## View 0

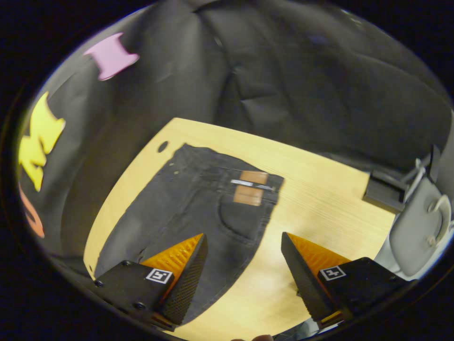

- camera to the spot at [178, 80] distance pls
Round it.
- That's 53 cm.
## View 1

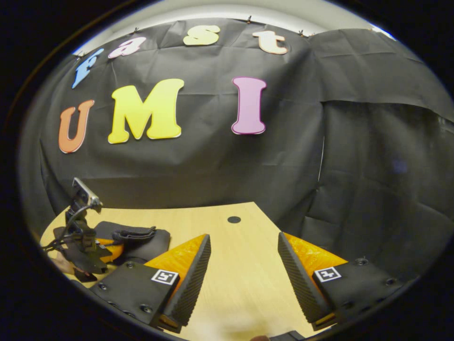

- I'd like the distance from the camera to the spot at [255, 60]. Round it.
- Its depth is about 66 cm.
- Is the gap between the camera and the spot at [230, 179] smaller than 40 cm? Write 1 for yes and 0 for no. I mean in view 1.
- 0
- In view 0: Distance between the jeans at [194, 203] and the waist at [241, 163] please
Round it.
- Looks like 13 cm.
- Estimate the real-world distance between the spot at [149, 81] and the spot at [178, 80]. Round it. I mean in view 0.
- Approximately 13 cm.
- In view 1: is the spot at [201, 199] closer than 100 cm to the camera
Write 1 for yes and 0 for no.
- 1
